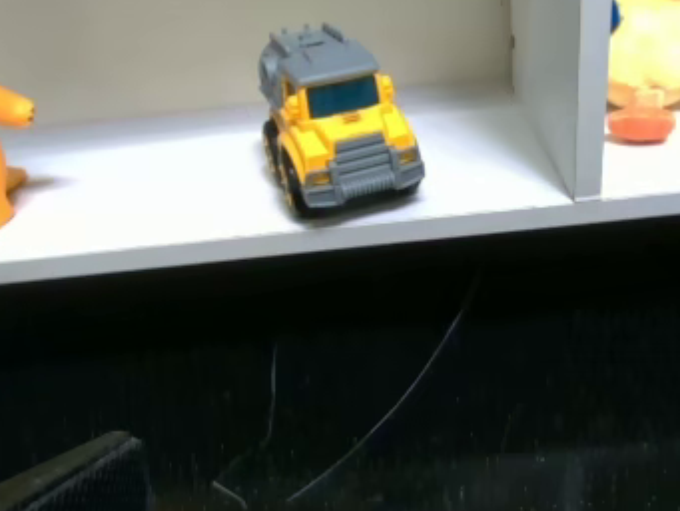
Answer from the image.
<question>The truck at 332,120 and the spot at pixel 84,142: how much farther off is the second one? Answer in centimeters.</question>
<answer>About 16.1 centimetres.</answer>
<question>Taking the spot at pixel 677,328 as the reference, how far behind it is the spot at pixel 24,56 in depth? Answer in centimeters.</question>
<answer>About 13.4 centimetres.</answer>
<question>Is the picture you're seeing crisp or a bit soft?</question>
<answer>It's a bit soft, with fine details looking slightly blurred.</answer>
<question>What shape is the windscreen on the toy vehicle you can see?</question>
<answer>Roughly rectangular</answer>
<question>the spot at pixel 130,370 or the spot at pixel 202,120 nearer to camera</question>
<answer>The spot at pixel 130,370.</answer>
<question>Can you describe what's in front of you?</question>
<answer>I see a white shelf with a yellow and grey toy truck facing towards me, and part of an orange object at the left edge. To the right of an upright divider, there are more colourful items, partly out of view. Below the shelf is a dark, glossy-looking area with some thin, pale curved lines, and a dark object pokes in at the bottom left.</answer>
